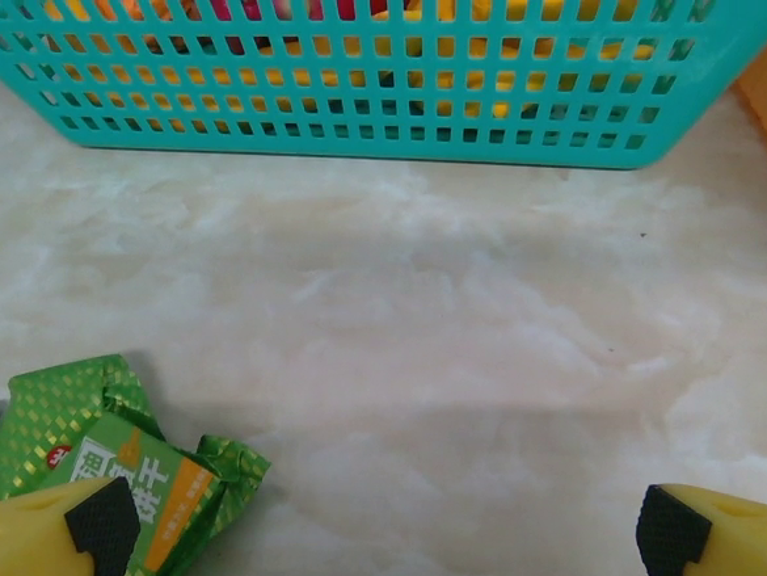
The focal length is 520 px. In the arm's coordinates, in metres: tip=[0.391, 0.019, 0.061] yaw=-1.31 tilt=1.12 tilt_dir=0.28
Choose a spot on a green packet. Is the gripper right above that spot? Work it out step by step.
Green packet: pixel (89, 446)
Spot straight below the gripper: (391, 571)
Error right in the image ≈ -0.081 m
Error up in the image ≈ 0.026 m
Image right, in the arm's axes = (cos(yaw), sin(yaw)) = (cos(-1.31), sin(-1.31)) = (0.258, -0.966)
Image up, in the arm's axes = (-sin(yaw), cos(yaw)) = (0.966, 0.258)
Move = error right × image right + error up × image up = -0.081 × (0.258, -0.966) + 0.026 × (0.966, 0.258) = (0.004, 0.085) m
Target = tip + move = (0.391, 0.019) + (0.004, 0.085) = (0.395, 0.104) m
Length of the move = √(0.004² + 0.085²) = 0.085 m
Lined up (within 0.02 m)? 0.085 ≥ 0.02, so no
